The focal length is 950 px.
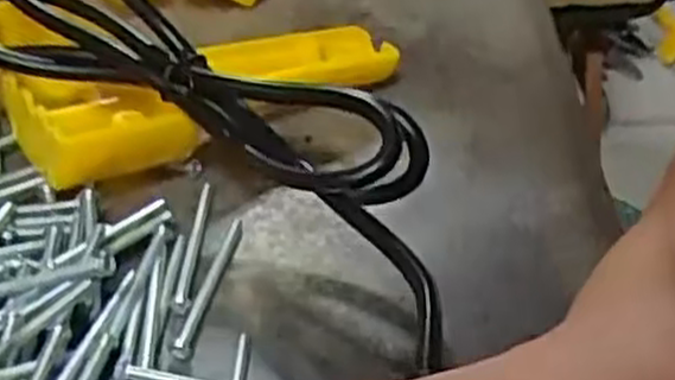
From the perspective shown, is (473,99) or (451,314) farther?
(473,99)

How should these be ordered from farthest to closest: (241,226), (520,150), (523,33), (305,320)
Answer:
(523,33) → (520,150) → (241,226) → (305,320)

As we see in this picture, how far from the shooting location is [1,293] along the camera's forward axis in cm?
27.3

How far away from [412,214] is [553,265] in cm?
5.2

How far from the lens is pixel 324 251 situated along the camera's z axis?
309mm

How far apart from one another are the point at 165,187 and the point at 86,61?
50 mm

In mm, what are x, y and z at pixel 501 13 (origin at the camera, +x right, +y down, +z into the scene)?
(77, -82, 441)

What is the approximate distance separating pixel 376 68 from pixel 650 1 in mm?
904

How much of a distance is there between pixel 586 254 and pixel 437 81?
0.382ft

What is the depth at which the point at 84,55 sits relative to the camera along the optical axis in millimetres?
323

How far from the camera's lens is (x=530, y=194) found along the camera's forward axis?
337mm

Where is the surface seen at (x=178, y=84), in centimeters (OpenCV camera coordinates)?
(-5.1, -3.4, 30.6)

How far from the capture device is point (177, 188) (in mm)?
336

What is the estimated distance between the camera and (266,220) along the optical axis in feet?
1.06

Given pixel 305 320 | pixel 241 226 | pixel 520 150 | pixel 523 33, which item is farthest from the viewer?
pixel 523 33

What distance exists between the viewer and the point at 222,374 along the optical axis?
268mm

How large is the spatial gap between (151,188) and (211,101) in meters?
0.04

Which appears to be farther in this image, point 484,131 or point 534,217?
point 484,131

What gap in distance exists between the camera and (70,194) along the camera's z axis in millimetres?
318

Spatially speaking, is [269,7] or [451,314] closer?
[451,314]

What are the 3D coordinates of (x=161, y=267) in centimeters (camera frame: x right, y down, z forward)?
(-5.5, 2.4, 29.9)

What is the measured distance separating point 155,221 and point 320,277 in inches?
2.20

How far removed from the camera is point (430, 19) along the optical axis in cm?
43.5
